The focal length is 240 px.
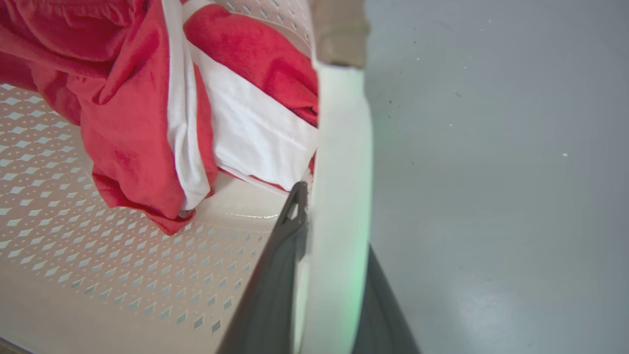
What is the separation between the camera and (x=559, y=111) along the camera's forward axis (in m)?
0.180

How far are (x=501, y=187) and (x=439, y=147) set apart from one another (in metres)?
0.066

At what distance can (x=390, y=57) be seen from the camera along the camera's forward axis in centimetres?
19.2

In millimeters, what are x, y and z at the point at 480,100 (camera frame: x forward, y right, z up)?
(189, 134, 58)

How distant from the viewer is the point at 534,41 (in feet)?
0.556

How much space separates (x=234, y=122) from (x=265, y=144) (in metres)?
0.026

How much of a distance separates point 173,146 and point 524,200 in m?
0.286

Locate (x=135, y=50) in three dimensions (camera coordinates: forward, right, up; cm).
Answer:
(14.5, -10.7, 7.4)

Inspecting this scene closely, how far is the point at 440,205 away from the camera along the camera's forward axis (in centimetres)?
21.9

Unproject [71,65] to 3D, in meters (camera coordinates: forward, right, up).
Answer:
(0.151, -0.155, 0.070)

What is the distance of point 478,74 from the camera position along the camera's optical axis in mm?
183

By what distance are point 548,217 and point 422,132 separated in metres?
0.136

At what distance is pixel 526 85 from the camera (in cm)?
17.9

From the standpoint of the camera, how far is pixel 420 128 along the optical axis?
0.204 metres

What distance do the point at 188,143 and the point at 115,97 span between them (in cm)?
5.4

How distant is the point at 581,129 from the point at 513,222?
0.090 meters

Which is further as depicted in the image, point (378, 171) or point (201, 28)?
point (378, 171)

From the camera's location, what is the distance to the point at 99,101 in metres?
0.161

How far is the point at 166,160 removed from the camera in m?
0.167
